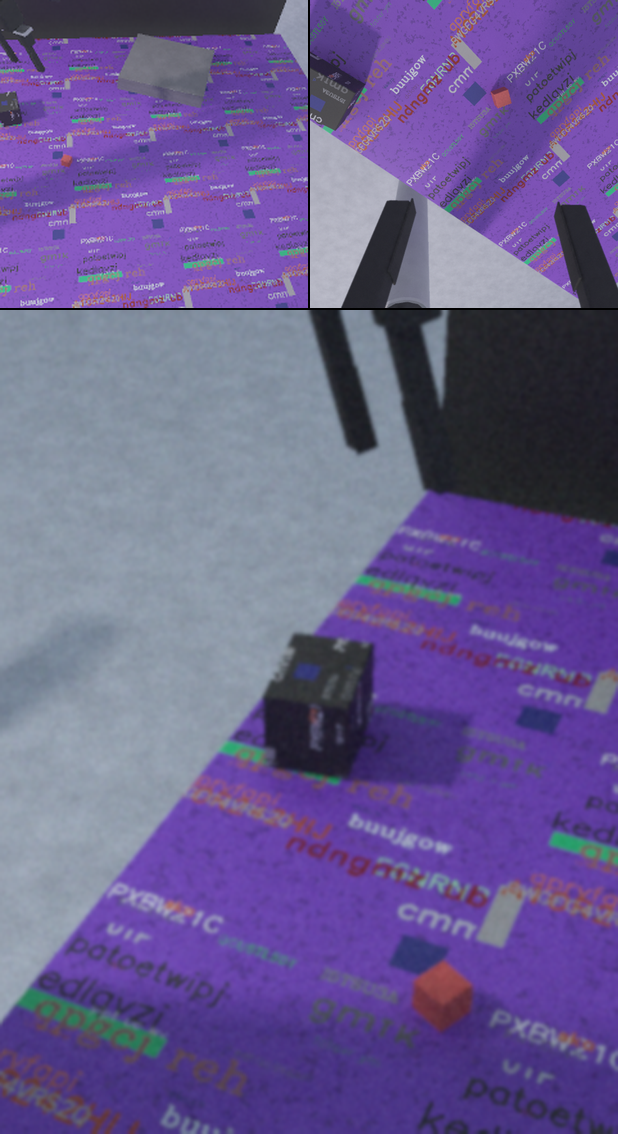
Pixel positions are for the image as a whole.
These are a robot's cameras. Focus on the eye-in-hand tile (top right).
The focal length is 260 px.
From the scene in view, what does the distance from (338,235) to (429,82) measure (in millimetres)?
1398

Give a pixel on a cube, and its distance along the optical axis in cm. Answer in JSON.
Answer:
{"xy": [501, 97], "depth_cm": 30.8}

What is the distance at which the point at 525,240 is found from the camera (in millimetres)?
438

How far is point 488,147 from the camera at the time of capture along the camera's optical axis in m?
0.354

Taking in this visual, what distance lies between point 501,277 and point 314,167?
134.8 cm

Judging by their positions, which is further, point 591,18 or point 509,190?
point 509,190

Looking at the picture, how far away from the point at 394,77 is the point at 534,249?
362 millimetres

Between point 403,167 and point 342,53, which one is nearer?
point 342,53

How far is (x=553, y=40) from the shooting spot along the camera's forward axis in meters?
0.306

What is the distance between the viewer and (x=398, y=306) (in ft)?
1.385

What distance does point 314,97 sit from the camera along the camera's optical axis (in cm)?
25.2

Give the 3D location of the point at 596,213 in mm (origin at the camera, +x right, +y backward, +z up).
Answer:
(229, -436, -103)

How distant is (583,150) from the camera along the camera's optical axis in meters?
0.378

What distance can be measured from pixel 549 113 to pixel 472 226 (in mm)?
208

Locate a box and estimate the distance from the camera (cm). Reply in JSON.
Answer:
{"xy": [316, 89], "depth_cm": 24.9}

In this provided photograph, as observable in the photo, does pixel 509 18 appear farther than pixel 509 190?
No

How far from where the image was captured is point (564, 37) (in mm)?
307

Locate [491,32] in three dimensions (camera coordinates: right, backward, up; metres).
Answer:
(0.031, -0.293, 0.139)

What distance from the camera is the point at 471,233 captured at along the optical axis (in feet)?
5.126
